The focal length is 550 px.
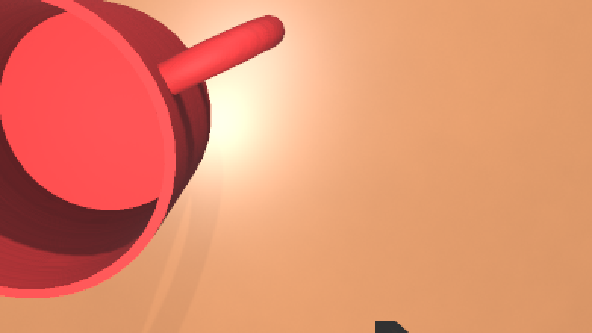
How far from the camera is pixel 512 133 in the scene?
9.17 inches

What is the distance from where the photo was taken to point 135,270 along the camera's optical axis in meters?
0.242

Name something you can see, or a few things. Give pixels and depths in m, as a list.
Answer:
- mug [32,130]: 0.223 m

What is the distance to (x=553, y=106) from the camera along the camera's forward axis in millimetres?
231

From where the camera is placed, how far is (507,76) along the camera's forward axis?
22.8cm

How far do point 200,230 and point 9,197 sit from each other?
0.075m

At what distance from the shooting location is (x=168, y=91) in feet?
0.511

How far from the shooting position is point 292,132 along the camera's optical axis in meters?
0.230

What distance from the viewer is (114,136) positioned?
0.225 meters

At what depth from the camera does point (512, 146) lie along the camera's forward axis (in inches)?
9.21

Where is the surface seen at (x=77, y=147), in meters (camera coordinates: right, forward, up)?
(-0.088, 0.225, 0.007)

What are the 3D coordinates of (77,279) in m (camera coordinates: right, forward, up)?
(-0.063, 0.159, -0.033)
